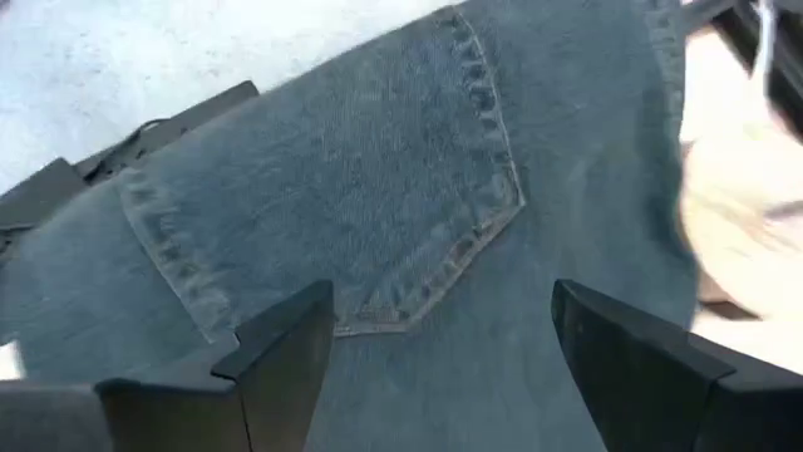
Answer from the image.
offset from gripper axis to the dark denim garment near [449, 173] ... 8 millimetres to the right, 19 millimetres up
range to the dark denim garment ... 170 millimetres
